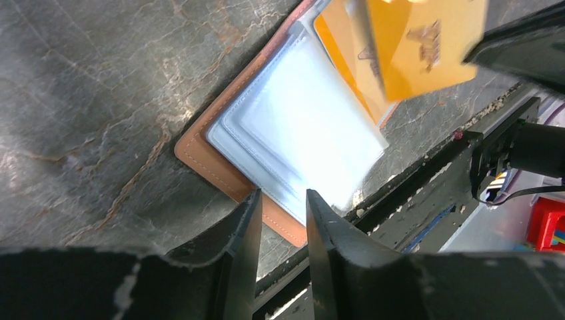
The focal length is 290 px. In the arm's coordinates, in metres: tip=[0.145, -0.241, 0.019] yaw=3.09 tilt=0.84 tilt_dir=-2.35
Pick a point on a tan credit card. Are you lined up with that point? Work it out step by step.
Tan credit card: at (428, 31)
Where the gripper would land, going straight down: (279, 194)
Gap right in the picture ~ 0.079 m
Gap up in the picture ~ 0.083 m
Picture right, in the arm's axes = (cos(yaw), sin(yaw)) = (cos(3.09), sin(3.09)) = (-0.999, 0.052)
Picture up, in the arm's axes = (-sin(yaw), cos(yaw)) = (-0.052, -0.999)
Move = gap right * picture right + gap up * picture up = 0.079 * (-0.999, 0.052) + 0.083 * (-0.052, -0.999) = (-0.083, -0.079) m
New position = tip + move = (0.145, -0.241) + (-0.083, -0.079) = (0.062, -0.320) m
Length of the move = sqrt((-0.083)**2 + (-0.079)**2) = 0.115 m
Lined up (within 0.02 m)? 0.115 >= 0.02, so no
